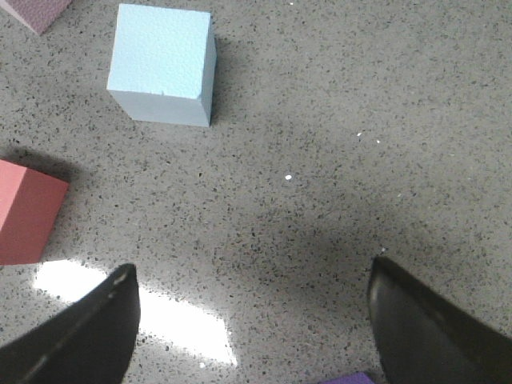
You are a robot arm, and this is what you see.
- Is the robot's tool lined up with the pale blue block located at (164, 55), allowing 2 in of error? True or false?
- False.
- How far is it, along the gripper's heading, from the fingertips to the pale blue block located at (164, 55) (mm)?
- Close to 162 mm.
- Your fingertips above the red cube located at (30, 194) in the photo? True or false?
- False.
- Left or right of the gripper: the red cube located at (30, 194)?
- Confirmed: left.
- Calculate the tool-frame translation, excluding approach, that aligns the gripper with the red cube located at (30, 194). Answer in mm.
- The gripper should go 145 mm left and 24 mm down.
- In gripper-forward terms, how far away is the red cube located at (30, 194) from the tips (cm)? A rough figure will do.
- Approximately 14 cm.
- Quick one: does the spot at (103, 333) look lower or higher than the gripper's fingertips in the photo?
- In the photo, the spot at (103, 333) appears lower than the gripper's fingertips.
